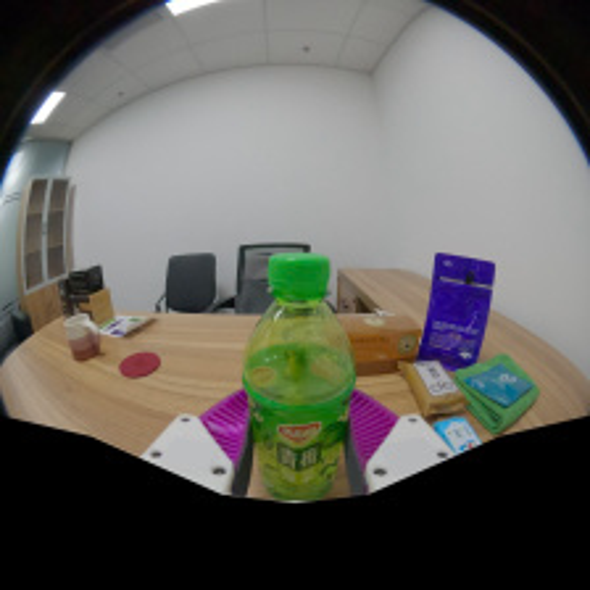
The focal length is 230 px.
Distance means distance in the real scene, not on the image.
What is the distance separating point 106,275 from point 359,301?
2.13 m

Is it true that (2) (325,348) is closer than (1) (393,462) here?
No

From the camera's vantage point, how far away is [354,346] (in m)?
0.32

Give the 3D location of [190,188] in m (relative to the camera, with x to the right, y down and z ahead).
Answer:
(-0.779, -0.779, 1.443)

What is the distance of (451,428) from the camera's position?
0.585ft

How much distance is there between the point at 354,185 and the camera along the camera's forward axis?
1.47m

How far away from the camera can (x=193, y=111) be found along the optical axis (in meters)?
1.27

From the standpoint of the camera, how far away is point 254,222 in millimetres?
1527

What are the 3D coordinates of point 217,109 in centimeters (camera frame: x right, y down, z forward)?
(-62.7, -145.9, 128.0)

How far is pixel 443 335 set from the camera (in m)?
0.33

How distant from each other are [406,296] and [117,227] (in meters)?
2.17

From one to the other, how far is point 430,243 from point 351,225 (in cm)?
63.0

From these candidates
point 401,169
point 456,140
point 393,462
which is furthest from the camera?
point 401,169

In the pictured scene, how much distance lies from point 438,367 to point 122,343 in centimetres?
61.1

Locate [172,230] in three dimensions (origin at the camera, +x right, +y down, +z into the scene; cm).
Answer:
(-93.7, -47.9, 151.4)

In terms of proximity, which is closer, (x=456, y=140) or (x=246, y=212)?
(x=456, y=140)

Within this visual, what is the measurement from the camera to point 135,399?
244 mm

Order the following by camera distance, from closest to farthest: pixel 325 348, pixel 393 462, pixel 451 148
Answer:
pixel 393 462, pixel 325 348, pixel 451 148

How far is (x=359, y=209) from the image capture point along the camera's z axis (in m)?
1.52

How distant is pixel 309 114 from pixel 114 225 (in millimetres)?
1857

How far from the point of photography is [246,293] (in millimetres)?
1128

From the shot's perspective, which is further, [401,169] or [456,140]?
[401,169]

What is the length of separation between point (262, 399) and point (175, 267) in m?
1.56
